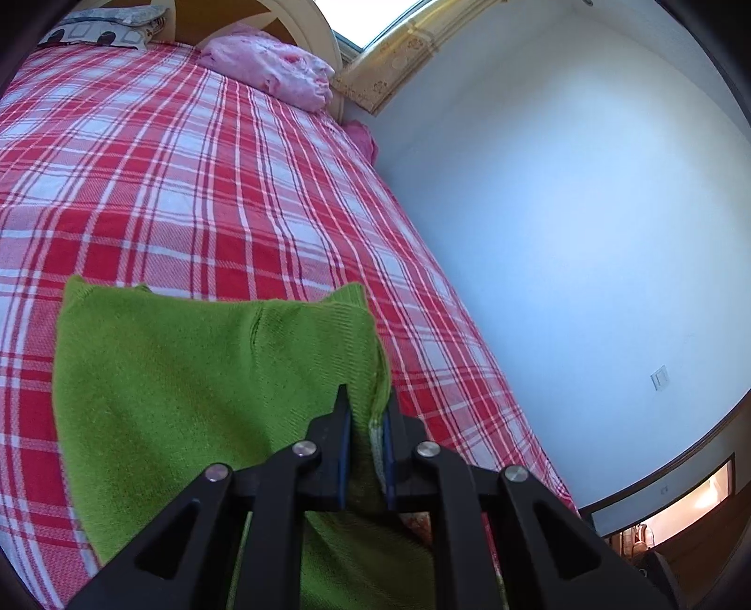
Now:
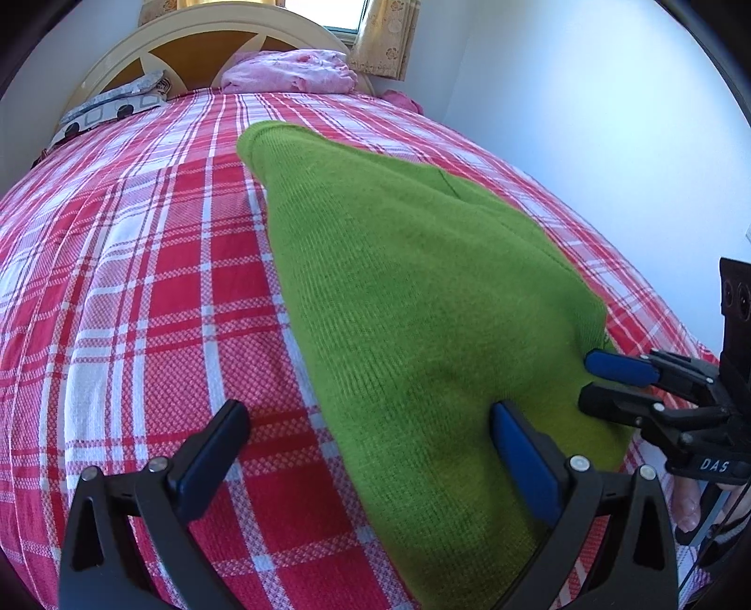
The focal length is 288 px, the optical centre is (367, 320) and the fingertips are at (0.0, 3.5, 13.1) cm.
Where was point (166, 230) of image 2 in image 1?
[24, 355]
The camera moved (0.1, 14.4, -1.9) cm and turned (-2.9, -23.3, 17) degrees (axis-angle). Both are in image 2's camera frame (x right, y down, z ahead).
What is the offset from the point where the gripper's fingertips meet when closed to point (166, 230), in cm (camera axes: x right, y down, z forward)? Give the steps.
Same point in image 1: (24, 355)
Lens distortion: too large to triangulate
Depth ≈ 17.6 cm
Right of the camera ≈ -15.5 cm
Down from the camera ≈ -7.0 cm
From the fingertips = (right, down, depth) − fingertips = (-15.5, -7.0, 17.6) − (0.0, 3.5, 13.1) = (-15.5, -10.5, 4.5) cm
Would the fingertips close on that exact spot? no
